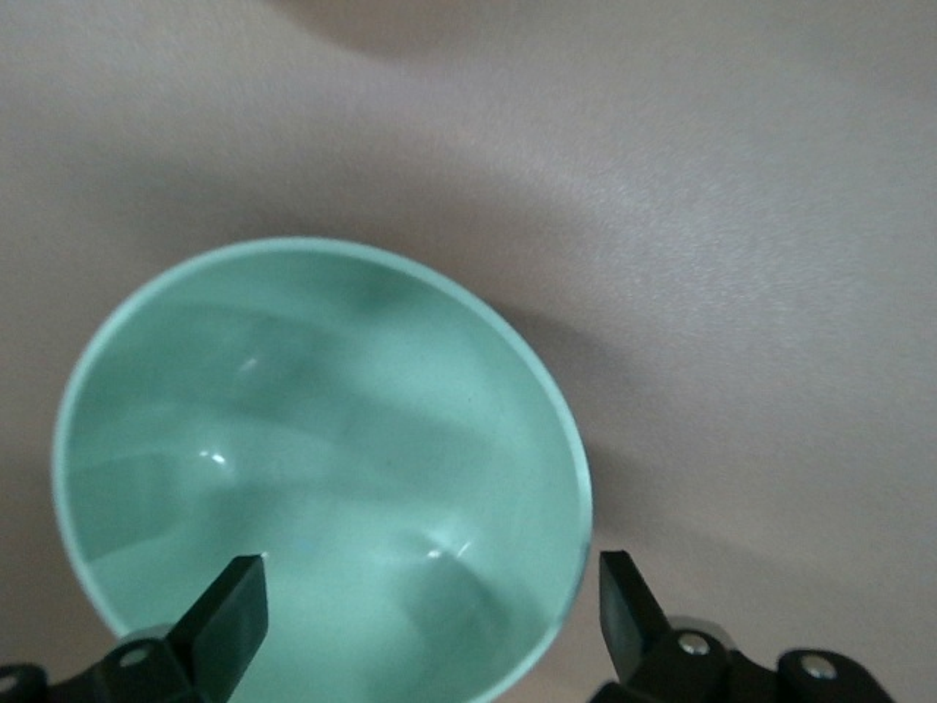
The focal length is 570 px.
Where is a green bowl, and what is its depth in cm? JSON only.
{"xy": [324, 456], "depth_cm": 19.2}
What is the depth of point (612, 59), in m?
0.162
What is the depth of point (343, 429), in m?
0.189
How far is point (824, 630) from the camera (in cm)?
19.5
